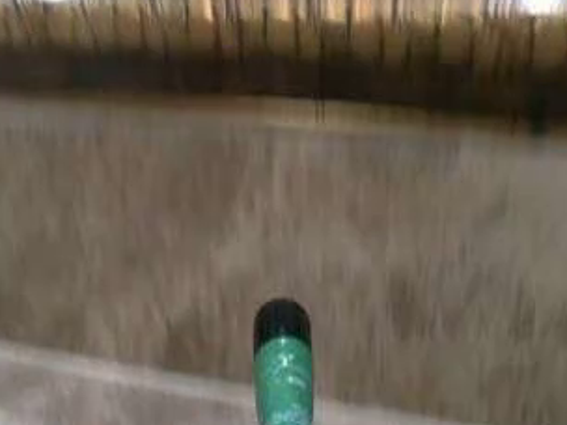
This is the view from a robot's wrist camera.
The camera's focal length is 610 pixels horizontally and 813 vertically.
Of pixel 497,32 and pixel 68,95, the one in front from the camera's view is pixel 497,32.
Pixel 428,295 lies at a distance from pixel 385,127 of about 6.9 centimetres.
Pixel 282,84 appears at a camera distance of 30.9 centimetres.
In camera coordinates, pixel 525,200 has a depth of 29.7 centimetres.
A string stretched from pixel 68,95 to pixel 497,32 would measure 22.5 centimetres.
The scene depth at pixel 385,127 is 30.6 centimetres.
